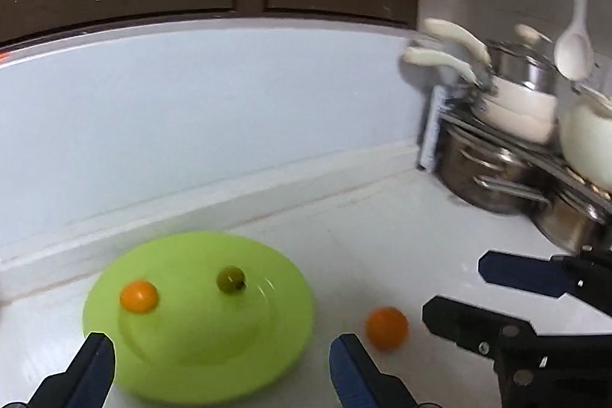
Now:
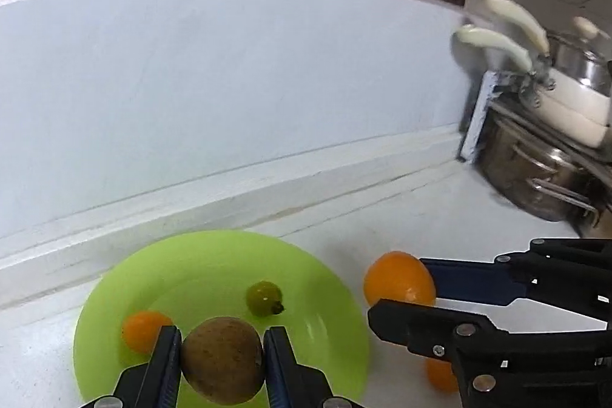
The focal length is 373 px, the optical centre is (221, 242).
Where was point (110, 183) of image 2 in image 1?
[112, 195]
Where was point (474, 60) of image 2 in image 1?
[426, 78]
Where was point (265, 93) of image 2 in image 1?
[231, 122]
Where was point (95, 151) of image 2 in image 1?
[100, 171]
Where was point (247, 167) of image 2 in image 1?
[221, 182]
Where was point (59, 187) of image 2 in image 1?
[72, 198]
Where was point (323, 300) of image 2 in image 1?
[281, 281]
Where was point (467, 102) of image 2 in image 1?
[422, 117]
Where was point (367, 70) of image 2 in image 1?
[319, 97]
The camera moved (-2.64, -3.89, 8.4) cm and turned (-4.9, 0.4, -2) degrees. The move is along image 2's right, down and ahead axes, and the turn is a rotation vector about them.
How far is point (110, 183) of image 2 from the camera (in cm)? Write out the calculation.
Same point in image 1: (112, 195)
Lens distortion: small
Corrected for the turn = (112, 195) rotated by (4.9, -0.4, 2) degrees = (110, 158)
Disparity in y = 158 − 183 = -25 px
Pixels from centre = 158 − 242 = -84 px
Depth = (focal length × move down − pixels from centre × move ahead) ÷ disparity = (373 × (-3.89) − (-84) × 8.4) ÷ (-25) = (-1450.97 − (-705.6)) ÷ (-25) = -745.37 ÷ (-25) = 29.8 cm
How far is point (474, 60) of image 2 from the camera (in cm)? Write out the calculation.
Same point in image 1: (426, 78)
Lens distortion: too large to triangulate
Depth ≈ 43.1 cm
